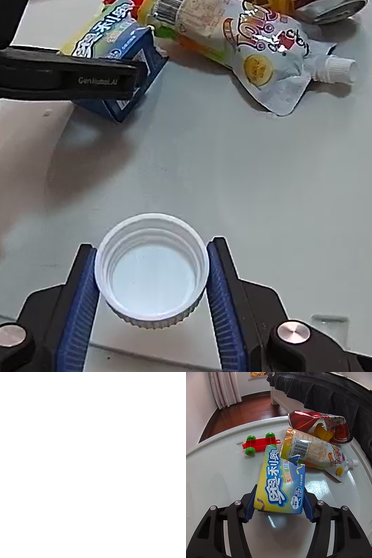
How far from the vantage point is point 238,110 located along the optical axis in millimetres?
271

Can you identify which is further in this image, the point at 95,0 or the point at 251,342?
the point at 95,0

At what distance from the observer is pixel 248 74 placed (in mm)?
265

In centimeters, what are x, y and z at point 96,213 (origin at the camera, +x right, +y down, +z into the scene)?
(-5.4, 1.7, 25.1)

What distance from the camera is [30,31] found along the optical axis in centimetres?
40.8

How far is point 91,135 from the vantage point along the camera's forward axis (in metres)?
0.29

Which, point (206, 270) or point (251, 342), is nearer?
point (251, 342)

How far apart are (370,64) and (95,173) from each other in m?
0.20

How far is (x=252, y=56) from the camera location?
261 mm

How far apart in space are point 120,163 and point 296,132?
112 millimetres

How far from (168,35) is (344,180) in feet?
0.55

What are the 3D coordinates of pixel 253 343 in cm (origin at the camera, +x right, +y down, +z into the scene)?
(1.4, 3.2, 8.1)

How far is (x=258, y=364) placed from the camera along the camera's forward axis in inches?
3.02

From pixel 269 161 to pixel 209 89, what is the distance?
0.08m

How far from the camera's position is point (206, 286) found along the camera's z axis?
0.382 ft

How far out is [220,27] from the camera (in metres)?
0.27

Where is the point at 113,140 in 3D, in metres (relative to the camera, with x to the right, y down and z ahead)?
(-0.049, -0.031, 0.283)

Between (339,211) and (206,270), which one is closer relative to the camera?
(206,270)

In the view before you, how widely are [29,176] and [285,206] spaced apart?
17.4 cm

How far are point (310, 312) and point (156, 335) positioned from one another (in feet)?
0.24

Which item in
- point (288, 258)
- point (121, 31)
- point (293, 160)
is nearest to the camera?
point (288, 258)

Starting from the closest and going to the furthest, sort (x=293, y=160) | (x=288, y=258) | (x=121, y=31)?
(x=288, y=258) < (x=293, y=160) < (x=121, y=31)

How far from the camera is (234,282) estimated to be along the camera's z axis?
3.99 inches
